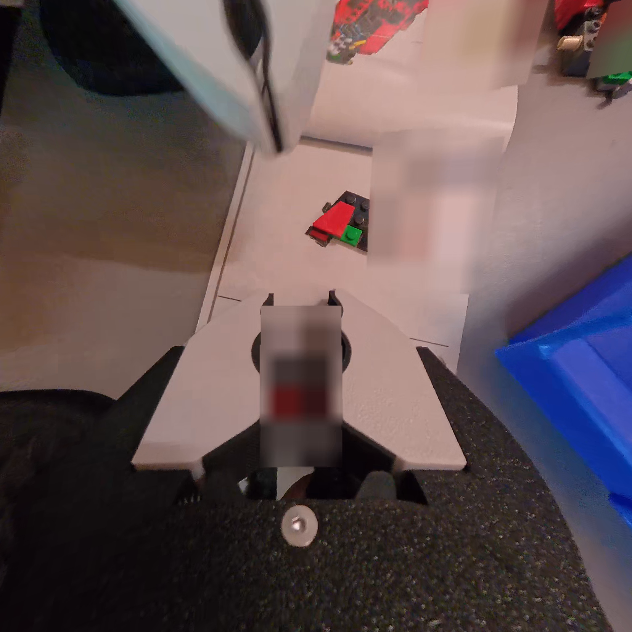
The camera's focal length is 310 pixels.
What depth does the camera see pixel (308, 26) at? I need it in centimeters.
7.9
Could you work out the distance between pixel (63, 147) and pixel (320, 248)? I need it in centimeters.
16.0
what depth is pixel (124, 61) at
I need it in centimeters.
15.9
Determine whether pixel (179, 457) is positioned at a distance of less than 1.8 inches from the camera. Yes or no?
no
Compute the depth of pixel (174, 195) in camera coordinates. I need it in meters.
0.164
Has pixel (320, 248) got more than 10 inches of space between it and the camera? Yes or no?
no
